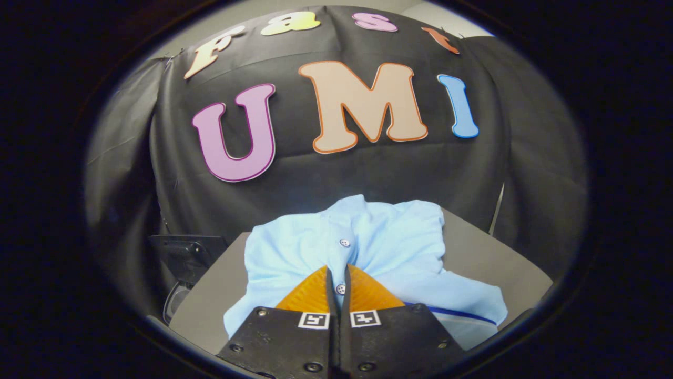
Q1. How far back from the spot at pixel (325,129) is the spot at pixel (371,198) along the optical axis?
A1. By about 0.077 metres.

Q2. So how far away from us is the spot at pixel (459,166) in this picture?
A2. I'd say 0.446 metres.

Q3. Measure how far the spot at pixel (396,135) and the spot at pixel (438,116) are from each other.
A3. Best guess: 0.172 metres.

Q4. Tell me the distance from the camera to the spot at pixel (396,135).
A4. 0.390 metres or so.

Q5. Estimate how far from the lens the spot at pixel (377,158) is.
A5. It's about 0.409 metres away.

Q6. In this picture, how far from the camera is the spot at pixel (438,116)?
A6. The camera is 0.392 metres from the spot at pixel (438,116).

Q7. How far away does the spot at pixel (232,110) sit from the point where this was shot?
A7. Roughly 0.334 metres from the viewpoint.

Q8. How long would a straight line from the spot at pixel (232,110) to the spot at pixel (377,158) be?
A8. Close to 0.414 metres.

